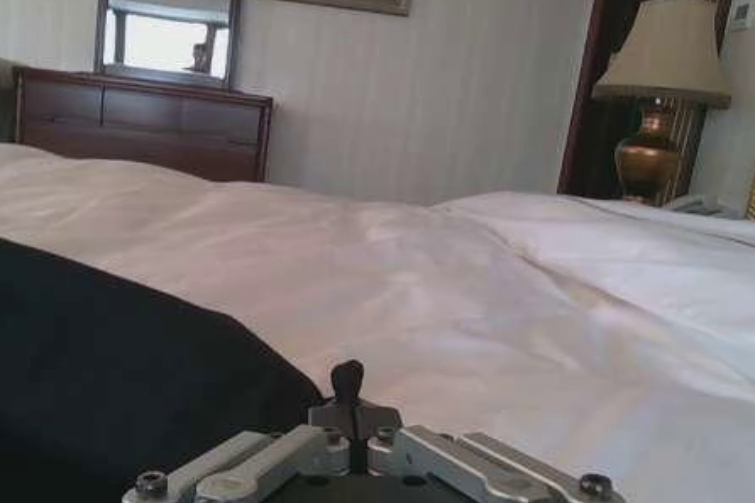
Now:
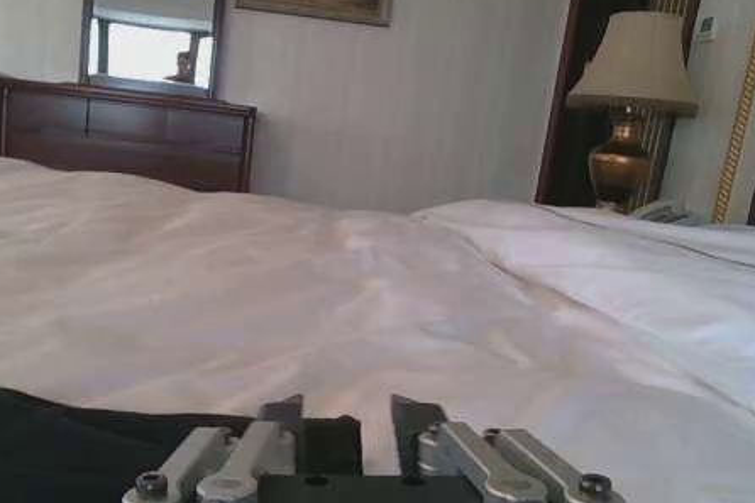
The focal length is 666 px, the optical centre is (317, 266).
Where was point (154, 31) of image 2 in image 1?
[171, 22]
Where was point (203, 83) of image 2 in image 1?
[219, 74]
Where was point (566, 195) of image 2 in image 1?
[589, 189]
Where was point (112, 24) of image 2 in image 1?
[128, 15]
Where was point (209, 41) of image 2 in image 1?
[225, 32]
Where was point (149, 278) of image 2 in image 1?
[160, 269]
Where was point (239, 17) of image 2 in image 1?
[256, 6]
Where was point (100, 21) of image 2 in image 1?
[116, 12]
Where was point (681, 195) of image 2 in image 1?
[712, 190]
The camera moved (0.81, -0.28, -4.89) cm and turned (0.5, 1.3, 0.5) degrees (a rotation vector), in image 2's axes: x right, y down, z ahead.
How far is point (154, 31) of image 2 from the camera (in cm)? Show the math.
In image 1: (171, 22)
Lens distortion: small
Corrected for the turn = (171, 22) rotated by (-0.5, -1.3, -0.5) degrees = (153, 29)
Parallax in y = 29 − 31 = -2 px, too small to triangulate
Estimated depth ≈ 341.7 cm
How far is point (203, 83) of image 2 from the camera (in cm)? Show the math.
In image 1: (219, 74)
Lens distortion: small
Corrected for the turn = (219, 74) rotated by (-0.5, -1.3, -0.5) degrees = (202, 81)
Parallax in y = 81 − 83 = -2 px, too small to triangulate
Estimated depth ≈ 348.0 cm
